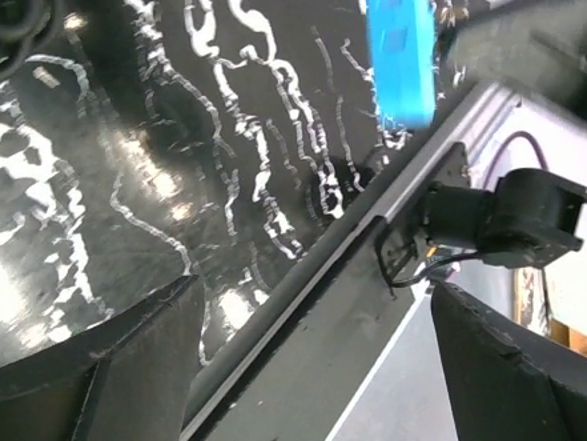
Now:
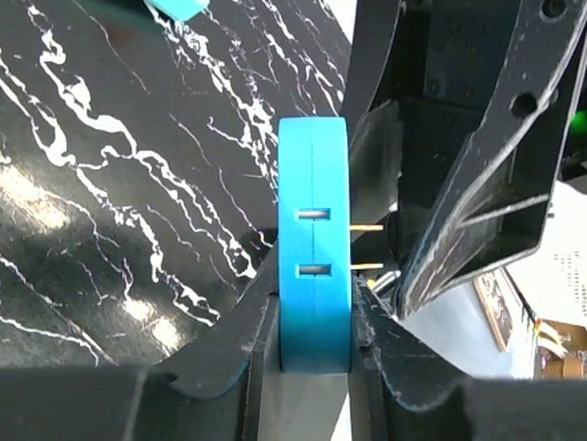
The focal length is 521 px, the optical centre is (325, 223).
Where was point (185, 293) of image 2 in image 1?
[277, 219]
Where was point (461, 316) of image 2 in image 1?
[492, 296]
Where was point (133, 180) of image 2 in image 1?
[263, 89]
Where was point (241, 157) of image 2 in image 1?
[361, 91]
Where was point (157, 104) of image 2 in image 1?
[304, 11]
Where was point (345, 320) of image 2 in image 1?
moved
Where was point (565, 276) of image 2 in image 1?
out of view
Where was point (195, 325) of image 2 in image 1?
[276, 253]
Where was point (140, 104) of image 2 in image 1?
[289, 7]
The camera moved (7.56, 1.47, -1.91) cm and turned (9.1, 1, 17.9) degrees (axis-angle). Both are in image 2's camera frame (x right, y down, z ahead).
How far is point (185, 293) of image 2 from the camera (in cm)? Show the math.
Same point in image 1: (277, 219)
Lens distortion: small
With the camera's turn undone = (277, 219) rotated by (-9.1, -1, -17.9) degrees = (281, 318)
Disparity in x = 281 − 185 = 96 px
Pixels from centre = 281 − 325 = -44 px
Depth = (focal length × move right − pixels from centre × move ahead) / disparity = (521 × 7.56 − (-44) × (-1.91)) / 96 = (3938.76 − 84.04) / 96 = 3854.72 / 96 = 40.2 cm
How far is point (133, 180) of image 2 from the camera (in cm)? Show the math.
Same point in image 1: (263, 89)
Lens distortion: small
With the camera's turn undone = (263, 89) rotated by (-9.1, -1, -17.9) degrees = (231, 199)
Disparity in x = 231 − 133 = 98 px
Pixels from centre = 231 − 325 = -94 px
Depth = (focal length × move right − pixels from centre × move ahead) / disparity = (521 × 7.56 − (-94) × (-1.91)) / 98 = (3938.76 − 179.54) / 98 = 3759.22 / 98 = 38.4 cm
